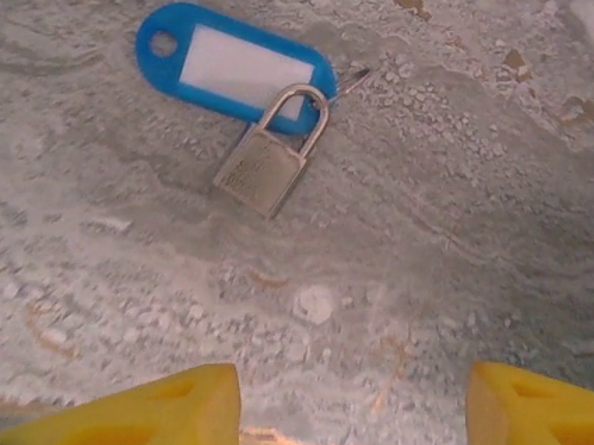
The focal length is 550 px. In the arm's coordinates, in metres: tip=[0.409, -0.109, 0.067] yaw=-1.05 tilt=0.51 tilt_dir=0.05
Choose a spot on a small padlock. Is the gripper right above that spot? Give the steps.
Small padlock: pixel (263, 164)
Spot straight below the gripper: (304, 326)
Gap right in the picture: about -0.011 m
Gap up in the picture: about 0.041 m
Picture right, in the arm's axes = (cos(yaw), sin(yaw)) = (cos(-1.05), sin(-1.05)) = (0.498, -0.867)
Picture up, in the arm's axes = (-sin(yaw), cos(yaw)) = (0.867, 0.498)
Move = gap right * picture right + gap up * picture up = -0.011 * (0.498, -0.867) + 0.041 * (0.867, 0.498) = (0.030, 0.030) m
Goal = tip + move = (0.409, -0.109) + (0.030, 0.030) = (0.439, -0.079) m
Length of the move = sqrt(0.030^2 + 0.030^2) = 0.042 m
Lined up (within 0.02 m)? 0.042 >= 0.02, so no
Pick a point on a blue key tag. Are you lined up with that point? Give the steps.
Blue key tag: pixel (232, 70)
Spot straight below the gripper: (304, 326)
Gap right in the picture: about -0.019 m
Gap up in the picture: about 0.064 m
Picture right, in the arm's axes = (cos(yaw), sin(yaw)) = (cos(-1.05), sin(-1.05)) = (0.498, -0.867)
Picture up, in the arm's axes = (-sin(yaw), cos(yaw)) = (0.867, 0.498)
Move = gap right * picture right + gap up * picture up = -0.019 * (0.498, -0.867) + 0.064 * (0.867, 0.498) = (0.046, 0.048) m
Goal = tip + move = (0.409, -0.109) + (0.046, 0.048) = (0.455, -0.061) m
Length of the move = sqrt(0.046^2 + 0.048^2) = 0.066 m
Lined up (within 0.02 m)? 0.066 >= 0.02, so no
